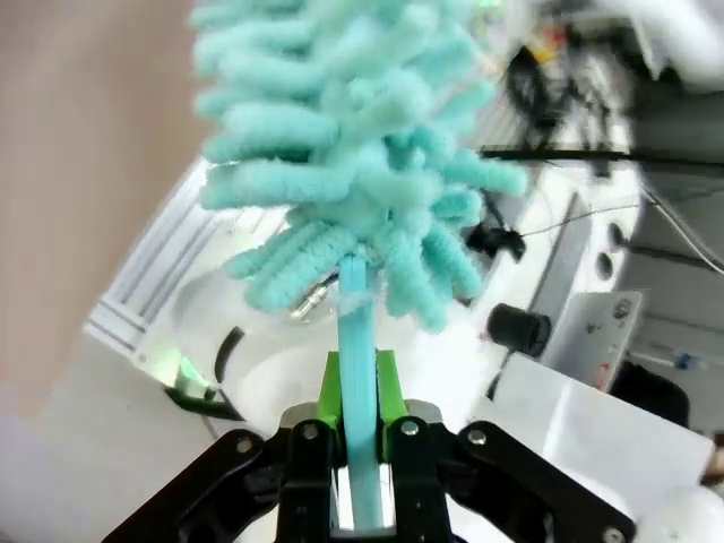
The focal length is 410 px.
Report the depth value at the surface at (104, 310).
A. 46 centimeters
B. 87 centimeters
A
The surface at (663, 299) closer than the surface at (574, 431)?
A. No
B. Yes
A
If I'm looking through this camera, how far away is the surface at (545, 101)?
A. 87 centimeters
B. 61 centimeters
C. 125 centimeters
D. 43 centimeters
A
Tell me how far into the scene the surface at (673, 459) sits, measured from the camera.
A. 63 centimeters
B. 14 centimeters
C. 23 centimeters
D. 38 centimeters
D
